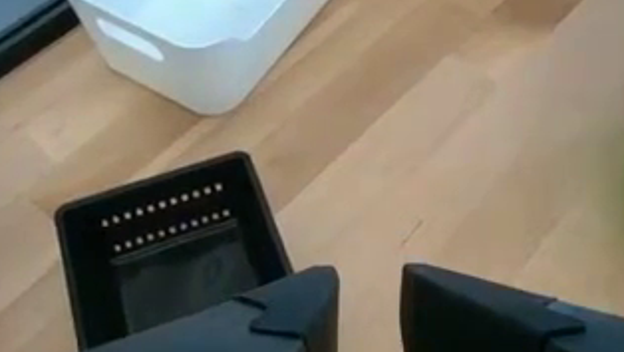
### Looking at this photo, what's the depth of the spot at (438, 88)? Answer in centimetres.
The spot at (438, 88) sits about 48 centimetres away.

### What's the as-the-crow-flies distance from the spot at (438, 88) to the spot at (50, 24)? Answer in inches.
About 12 inches, straight-line.

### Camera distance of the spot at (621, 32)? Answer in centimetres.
Its depth is about 51 centimetres.

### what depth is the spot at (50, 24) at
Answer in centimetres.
Roughly 50 centimetres.

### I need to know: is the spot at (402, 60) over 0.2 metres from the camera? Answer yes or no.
yes

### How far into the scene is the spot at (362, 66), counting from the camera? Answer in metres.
0.49 metres.

